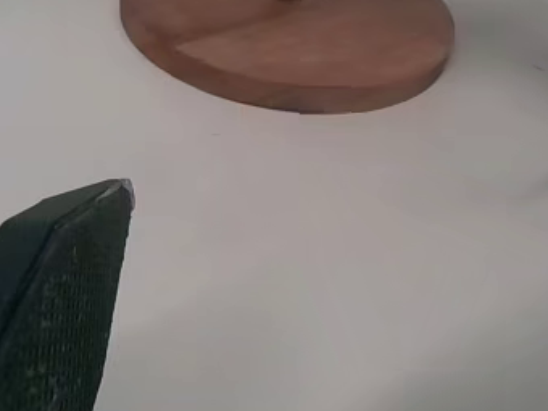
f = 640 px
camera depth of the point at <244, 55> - 23 cm
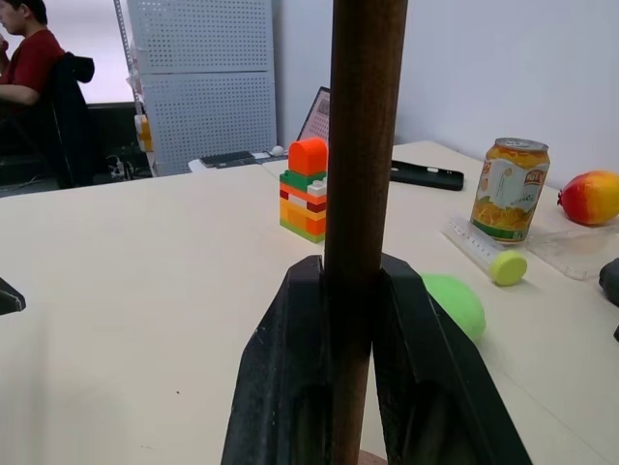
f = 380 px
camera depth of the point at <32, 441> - 22 cm
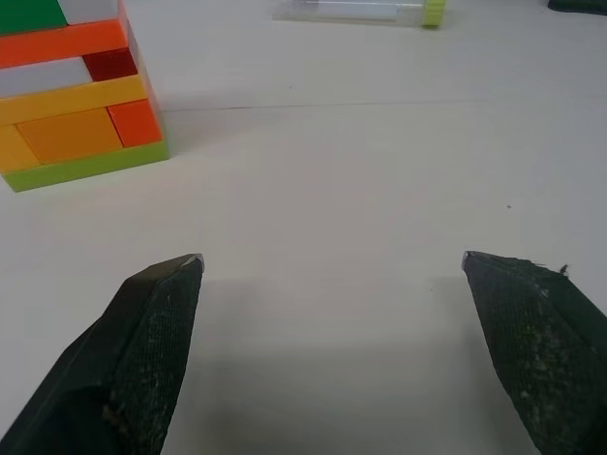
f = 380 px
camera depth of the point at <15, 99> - 14 cm
